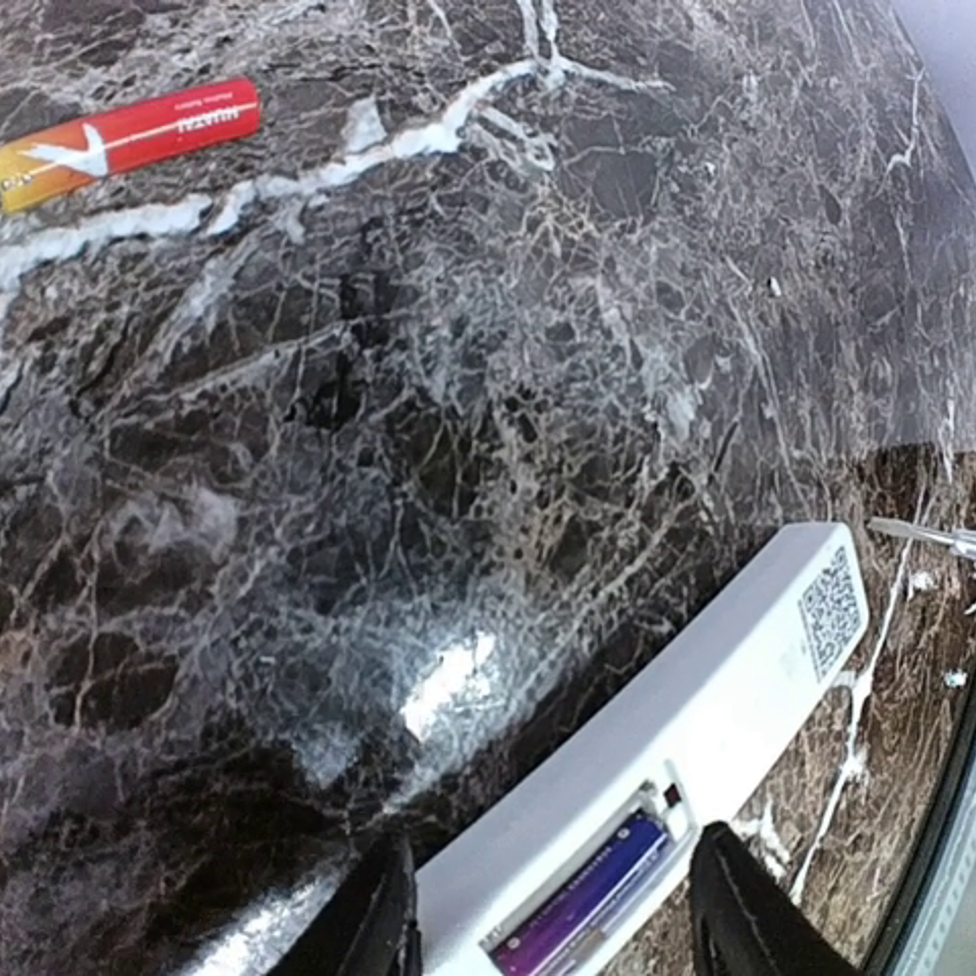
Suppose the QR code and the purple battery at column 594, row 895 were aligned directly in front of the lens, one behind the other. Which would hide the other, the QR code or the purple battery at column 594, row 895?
The purple battery
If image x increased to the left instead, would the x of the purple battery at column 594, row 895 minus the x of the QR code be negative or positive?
Positive
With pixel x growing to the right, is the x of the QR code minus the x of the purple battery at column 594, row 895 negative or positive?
Positive
